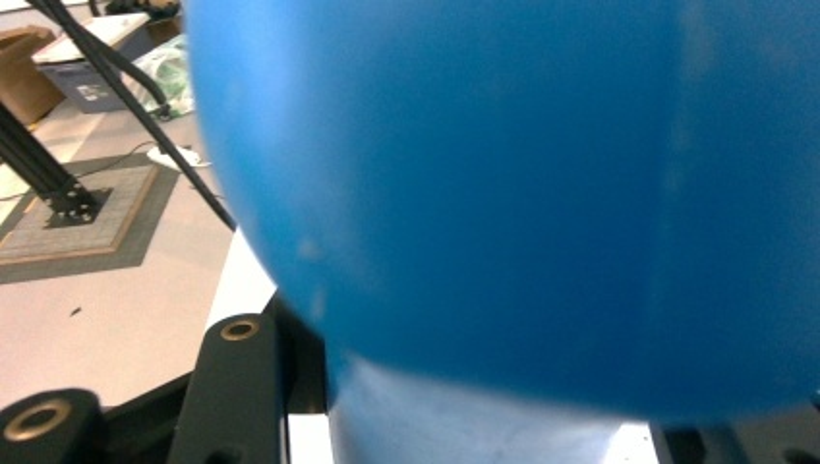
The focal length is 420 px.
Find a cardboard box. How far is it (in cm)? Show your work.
Location: (29, 93)
Endpoints: (20, 29), (35, 121)
Size in pixels = √((35 − 20)² + (121 − 29)²) = 93 px
Physical size ≈ 39.8 cm
Distance from the camera = focal length × physical size ÷ size in pixels = 420 × 39.8 ÷ 93 = 179.7 cm
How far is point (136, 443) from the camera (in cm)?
6.5
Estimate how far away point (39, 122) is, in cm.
194.1
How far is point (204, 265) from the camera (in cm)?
127.7
